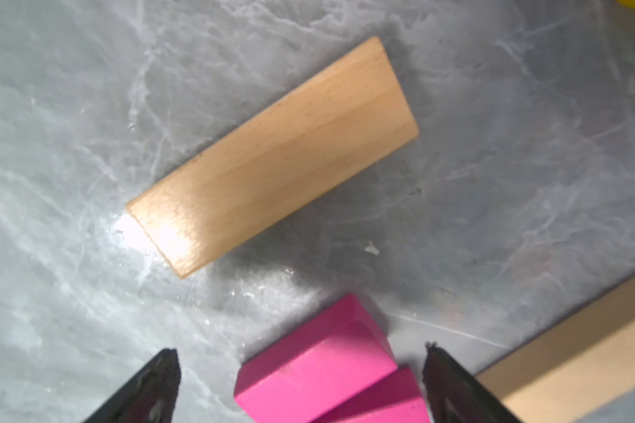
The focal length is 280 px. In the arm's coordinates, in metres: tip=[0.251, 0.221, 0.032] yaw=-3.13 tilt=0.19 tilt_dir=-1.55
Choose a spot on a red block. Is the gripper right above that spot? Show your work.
Red block: at (329, 359)
Going straight down, the gripper lands at: (291, 320)
Error right in the picture: about 0.015 m
Error up in the picture: about -0.007 m
Picture right, in the arm's axes = (cos(yaw), sin(yaw)) = (cos(-3.13), sin(-3.13)) = (-1.000, -0.012)
Picture up, in the arm's axes = (-sin(yaw), cos(yaw)) = (0.012, -1.000)
Move = error right * picture right + error up * picture up = 0.015 * (-1.000, -0.012) + (-0.007) * (0.012, -1.000) = (-0.015, 0.007) m
Target = tip + move = (0.251, 0.221) + (-0.015, 0.007) = (0.236, 0.228) m
Length of the move = sqrt((-0.015)^2 + 0.007^2) = 0.017 m
Lined up (within 0.02 m)? 0.017 < 0.02, so yes
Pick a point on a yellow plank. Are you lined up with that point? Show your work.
Yellow plank: at (343, 120)
Going straight down, the gripper lands at: (291, 320)
Error right in the picture: about 0.015 m
Error up in the picture: about 0.075 m
Picture right, in the arm's axes = (cos(yaw), sin(yaw)) = (cos(-3.13), sin(-3.13)) = (-1.000, -0.012)
Picture up, in the arm's axes = (-sin(yaw), cos(yaw)) = (0.012, -1.000)
Move = error right * picture right + error up * picture up = 0.015 * (-1.000, -0.012) + 0.075 * (0.012, -1.000) = (-0.014, -0.075) m
Target = tip + move = (0.251, 0.221) + (-0.014, -0.075) = (0.237, 0.146) m
Length of the move = sqrt((-0.014)^2 + (-0.075)^2) = 0.076 m
Lined up (within 0.02 m)? 0.076 >= 0.02, so no
